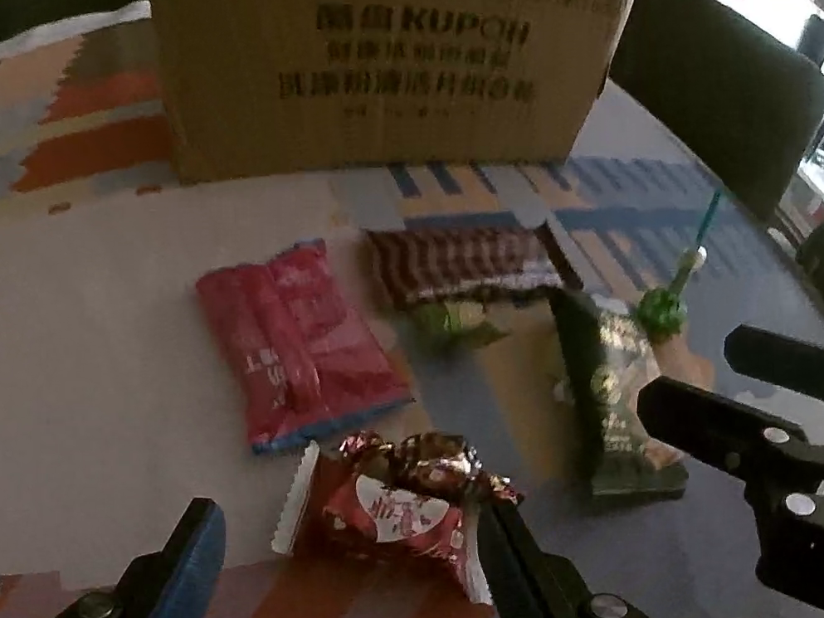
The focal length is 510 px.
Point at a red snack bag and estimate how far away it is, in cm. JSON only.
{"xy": [308, 362], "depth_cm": 16.9}
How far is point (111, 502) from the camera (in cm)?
15.1
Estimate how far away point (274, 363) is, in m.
0.167
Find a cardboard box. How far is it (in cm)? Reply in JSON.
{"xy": [331, 21], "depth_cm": 17.8}
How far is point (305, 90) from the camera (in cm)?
20.7
